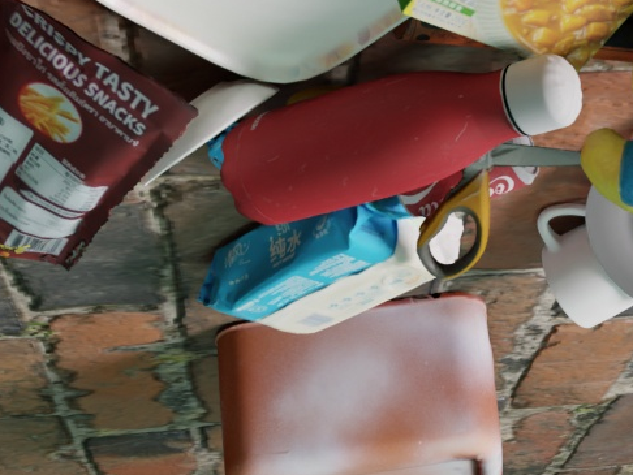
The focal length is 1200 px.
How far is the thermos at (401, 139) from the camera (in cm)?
73.1
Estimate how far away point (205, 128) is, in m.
0.741
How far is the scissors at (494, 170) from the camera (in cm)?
80.9
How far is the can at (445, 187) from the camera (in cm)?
86.2
